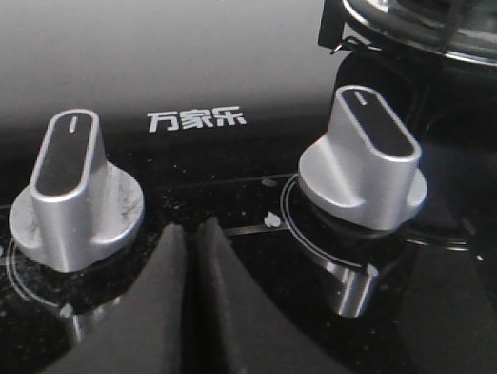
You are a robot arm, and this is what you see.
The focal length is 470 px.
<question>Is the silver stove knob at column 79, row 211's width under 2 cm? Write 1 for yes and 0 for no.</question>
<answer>0</answer>
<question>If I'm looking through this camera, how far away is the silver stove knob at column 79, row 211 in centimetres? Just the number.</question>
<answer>13.0</answer>
